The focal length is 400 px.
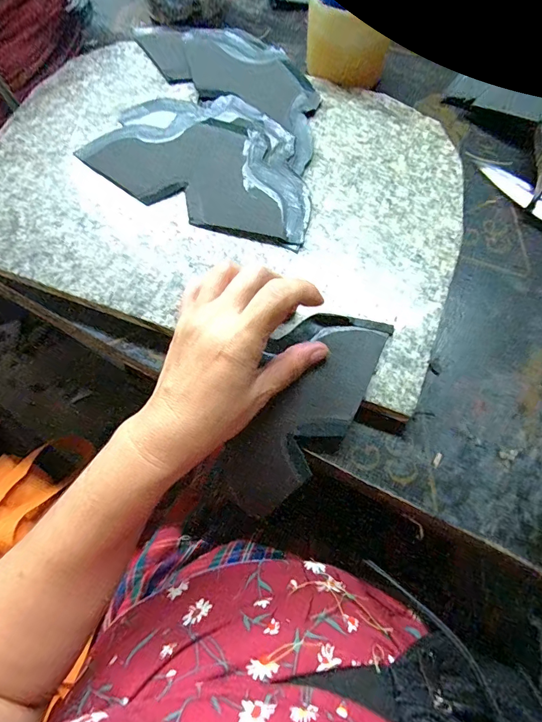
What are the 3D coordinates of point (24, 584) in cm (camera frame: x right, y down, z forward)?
(-14.8, 13.4, 24.2)

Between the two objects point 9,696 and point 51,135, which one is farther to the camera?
point 51,135

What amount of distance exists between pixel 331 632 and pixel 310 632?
0.015 m

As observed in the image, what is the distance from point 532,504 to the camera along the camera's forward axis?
0.251 meters

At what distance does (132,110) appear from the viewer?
0.356 metres

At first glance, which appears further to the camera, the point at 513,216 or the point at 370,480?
the point at 513,216

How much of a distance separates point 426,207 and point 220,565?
0.336 m

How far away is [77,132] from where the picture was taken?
0.351m

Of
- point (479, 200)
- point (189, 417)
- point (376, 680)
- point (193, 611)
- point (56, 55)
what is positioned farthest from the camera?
point (56, 55)

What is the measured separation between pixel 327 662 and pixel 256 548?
108 mm

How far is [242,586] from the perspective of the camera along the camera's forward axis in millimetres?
309

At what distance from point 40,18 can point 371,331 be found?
0.421 meters

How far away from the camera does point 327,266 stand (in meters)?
0.295

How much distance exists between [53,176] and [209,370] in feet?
0.804

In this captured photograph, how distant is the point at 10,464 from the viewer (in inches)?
19.16

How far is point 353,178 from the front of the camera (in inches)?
12.68

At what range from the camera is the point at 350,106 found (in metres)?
0.348

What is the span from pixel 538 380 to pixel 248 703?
0.276 m

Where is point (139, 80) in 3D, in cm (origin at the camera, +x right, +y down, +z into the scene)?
(-12.3, -26.2, 37.0)

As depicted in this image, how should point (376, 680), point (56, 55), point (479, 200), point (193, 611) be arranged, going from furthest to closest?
point (56, 55), point (479, 200), point (193, 611), point (376, 680)

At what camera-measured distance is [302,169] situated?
323 mm

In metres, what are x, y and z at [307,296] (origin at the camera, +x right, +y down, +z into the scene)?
(0.022, -0.038, 0.234)

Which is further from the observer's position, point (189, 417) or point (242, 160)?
point (242, 160)
